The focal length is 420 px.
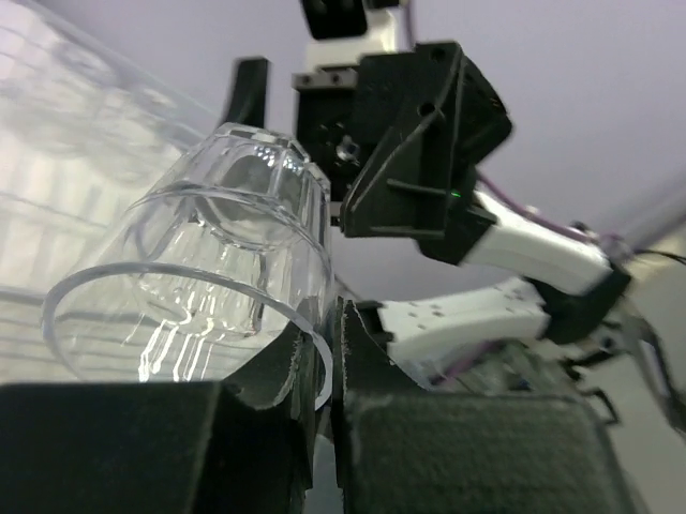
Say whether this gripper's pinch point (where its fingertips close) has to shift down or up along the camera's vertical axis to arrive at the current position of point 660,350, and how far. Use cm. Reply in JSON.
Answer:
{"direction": "down", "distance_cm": 10.8}

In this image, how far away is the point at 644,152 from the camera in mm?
621

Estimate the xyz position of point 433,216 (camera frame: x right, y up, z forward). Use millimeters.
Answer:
(42, 22, 211)

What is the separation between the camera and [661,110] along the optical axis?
23.48 inches

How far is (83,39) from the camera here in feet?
2.149

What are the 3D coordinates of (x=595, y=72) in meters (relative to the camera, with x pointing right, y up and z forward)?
(0.351, 0.269, 0.590)

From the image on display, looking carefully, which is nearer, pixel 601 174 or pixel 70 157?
pixel 70 157

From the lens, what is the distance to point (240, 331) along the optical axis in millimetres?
160

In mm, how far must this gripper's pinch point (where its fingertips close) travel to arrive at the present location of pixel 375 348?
52

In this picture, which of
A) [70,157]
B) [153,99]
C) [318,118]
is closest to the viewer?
[318,118]

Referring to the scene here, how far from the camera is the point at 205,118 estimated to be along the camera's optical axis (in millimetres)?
728

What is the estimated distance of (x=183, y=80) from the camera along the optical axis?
0.710m

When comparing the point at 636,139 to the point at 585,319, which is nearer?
the point at 585,319

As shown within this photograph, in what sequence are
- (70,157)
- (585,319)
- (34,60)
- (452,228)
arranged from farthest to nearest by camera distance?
(34,60) > (70,157) > (585,319) > (452,228)

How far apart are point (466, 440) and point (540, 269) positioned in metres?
0.434

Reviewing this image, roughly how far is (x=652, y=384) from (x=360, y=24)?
661 mm

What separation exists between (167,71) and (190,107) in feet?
0.222

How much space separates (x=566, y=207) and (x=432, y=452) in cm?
73.2

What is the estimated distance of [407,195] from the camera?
0.655 feet

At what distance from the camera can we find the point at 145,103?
70.9 centimetres

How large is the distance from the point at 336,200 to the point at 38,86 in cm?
54.1

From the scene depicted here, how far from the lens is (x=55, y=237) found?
427 millimetres

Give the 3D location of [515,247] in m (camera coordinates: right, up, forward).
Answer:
(0.156, 0.012, 0.392)

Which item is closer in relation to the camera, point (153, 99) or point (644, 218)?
point (644, 218)

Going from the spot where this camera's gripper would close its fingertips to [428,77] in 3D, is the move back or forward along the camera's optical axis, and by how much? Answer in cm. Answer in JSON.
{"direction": "forward", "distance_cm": 5.8}

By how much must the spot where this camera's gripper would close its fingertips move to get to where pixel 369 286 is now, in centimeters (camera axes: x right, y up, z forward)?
(4.6, -2.6, 66.4)

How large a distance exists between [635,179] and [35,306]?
31.06 inches
